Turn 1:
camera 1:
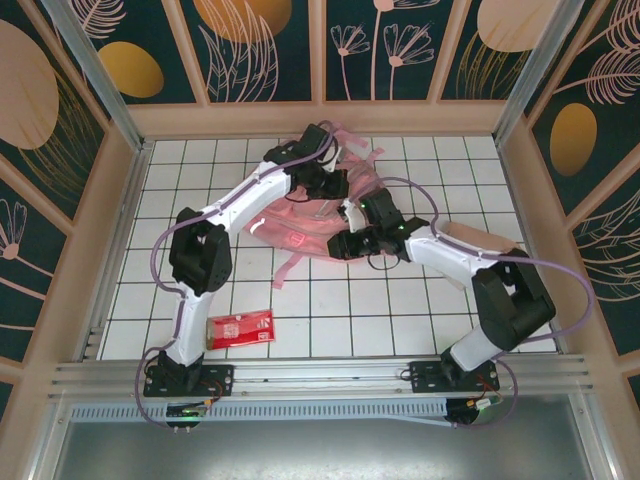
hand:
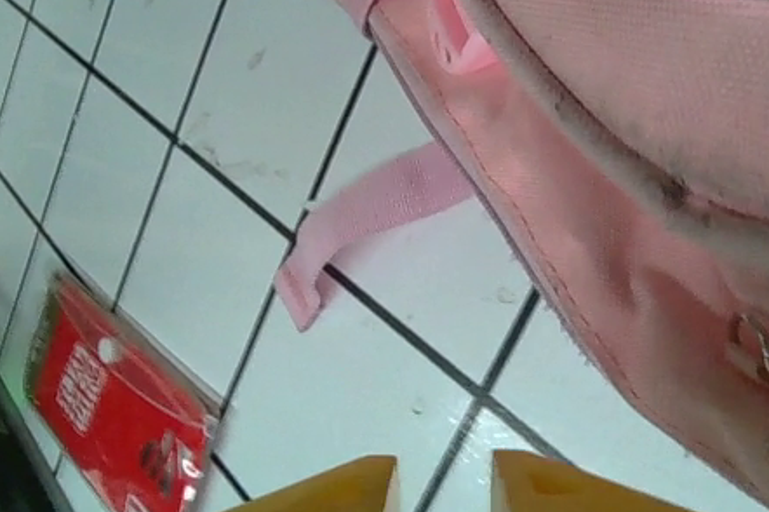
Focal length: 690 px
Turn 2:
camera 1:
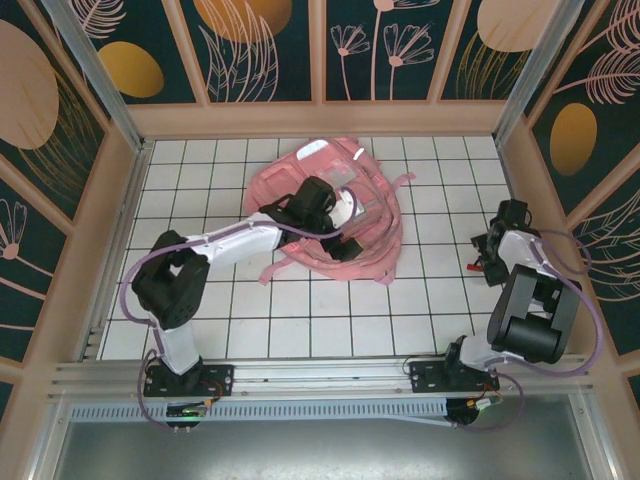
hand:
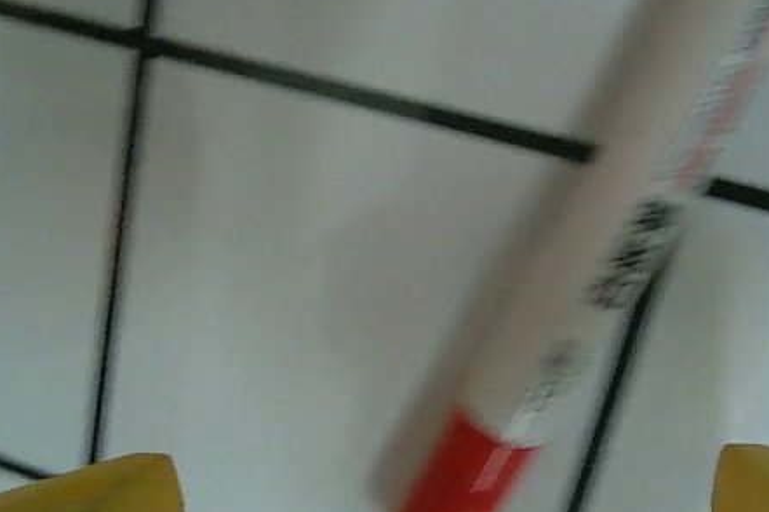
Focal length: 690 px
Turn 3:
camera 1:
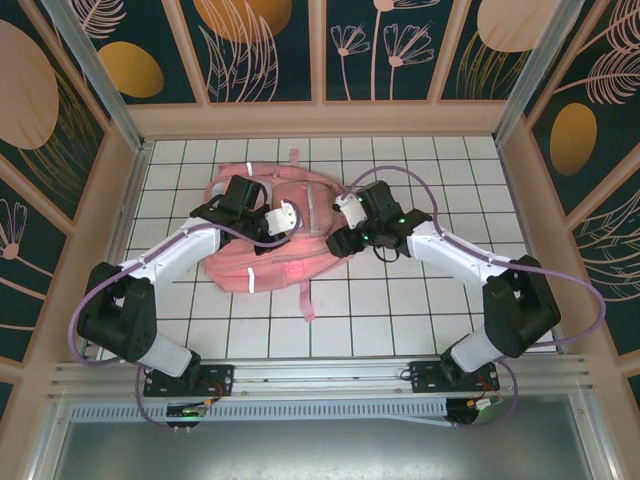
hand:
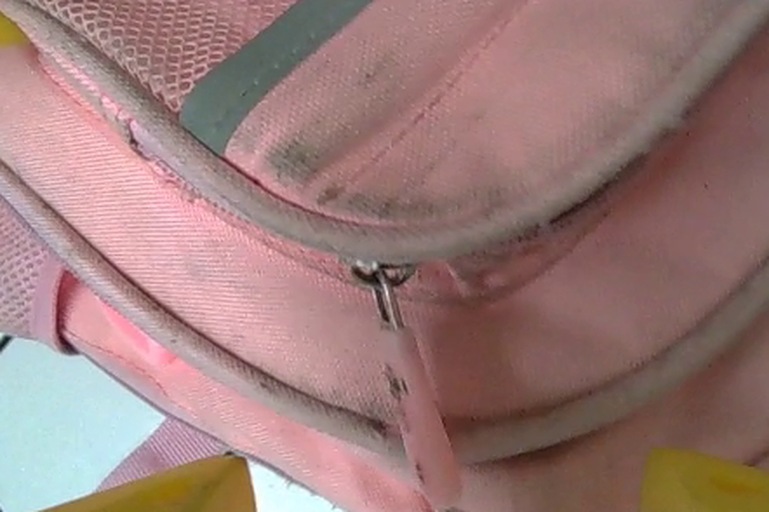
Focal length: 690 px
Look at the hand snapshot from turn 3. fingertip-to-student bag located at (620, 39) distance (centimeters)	6.9
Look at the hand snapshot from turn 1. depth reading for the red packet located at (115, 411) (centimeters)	32.1
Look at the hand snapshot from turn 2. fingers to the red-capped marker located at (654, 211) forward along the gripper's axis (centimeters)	3.1
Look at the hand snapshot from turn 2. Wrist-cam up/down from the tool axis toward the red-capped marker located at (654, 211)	up
